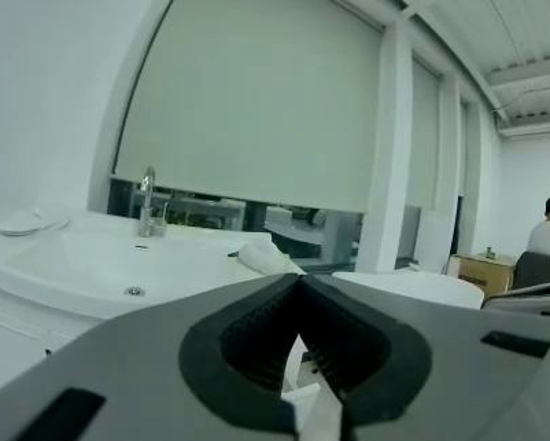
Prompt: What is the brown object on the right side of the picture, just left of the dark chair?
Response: It is a cardboard box.

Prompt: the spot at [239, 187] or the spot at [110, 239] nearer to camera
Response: The spot at [110, 239], by the look of it.

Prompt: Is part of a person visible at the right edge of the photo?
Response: Yes, partly.

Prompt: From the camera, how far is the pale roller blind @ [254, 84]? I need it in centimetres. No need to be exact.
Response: 81 cm, roughly.

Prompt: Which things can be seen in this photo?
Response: A white sink with a metal faucet, windows with pale blinds, a crumpled white item, a cardboard box, a dark chair, part of a person and a gripper.

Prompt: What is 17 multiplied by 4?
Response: 68

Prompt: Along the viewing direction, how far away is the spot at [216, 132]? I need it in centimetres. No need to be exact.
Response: The depth is 83 cm.

